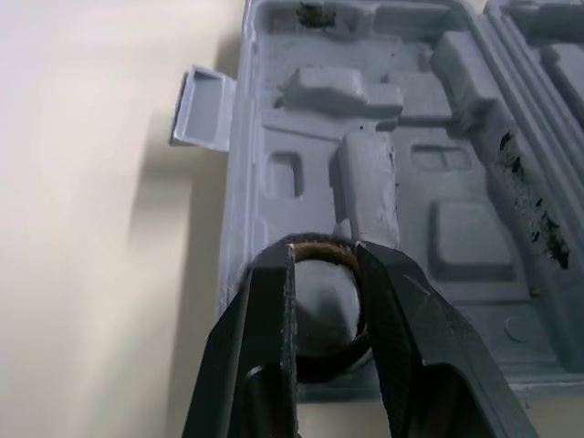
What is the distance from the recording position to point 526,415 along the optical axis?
0.05 metres

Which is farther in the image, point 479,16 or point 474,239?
point 479,16

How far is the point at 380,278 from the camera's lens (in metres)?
0.08

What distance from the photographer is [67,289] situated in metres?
0.11

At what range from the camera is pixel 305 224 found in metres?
0.12

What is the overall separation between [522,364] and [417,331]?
6.1 centimetres

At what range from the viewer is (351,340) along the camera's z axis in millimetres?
94

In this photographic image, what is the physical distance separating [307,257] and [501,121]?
0.346 feet

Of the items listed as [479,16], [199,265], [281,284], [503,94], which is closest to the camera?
[281,284]

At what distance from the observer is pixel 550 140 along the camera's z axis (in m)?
0.14

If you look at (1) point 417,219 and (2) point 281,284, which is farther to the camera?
(1) point 417,219

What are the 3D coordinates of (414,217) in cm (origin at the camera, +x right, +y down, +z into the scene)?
(4.3, -0.1, 12.8)

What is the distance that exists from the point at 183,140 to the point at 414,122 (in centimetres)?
9.8

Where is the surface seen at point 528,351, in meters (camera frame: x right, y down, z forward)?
(0.068, 0.038, 0.103)

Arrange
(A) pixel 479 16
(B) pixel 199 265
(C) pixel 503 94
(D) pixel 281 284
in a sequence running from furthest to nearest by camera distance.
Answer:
(A) pixel 479 16 > (C) pixel 503 94 > (B) pixel 199 265 > (D) pixel 281 284

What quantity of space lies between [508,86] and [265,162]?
114 millimetres

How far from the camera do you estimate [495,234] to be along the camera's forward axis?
0.13 meters

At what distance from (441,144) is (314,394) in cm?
11.2

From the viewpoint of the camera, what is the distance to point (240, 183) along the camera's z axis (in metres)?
0.12

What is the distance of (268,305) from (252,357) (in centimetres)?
1.2

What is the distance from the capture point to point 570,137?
0.460 feet

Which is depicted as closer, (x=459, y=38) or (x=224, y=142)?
(x=224, y=142)

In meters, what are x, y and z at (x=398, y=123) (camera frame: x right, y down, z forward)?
(0.045, -0.042, 0.156)
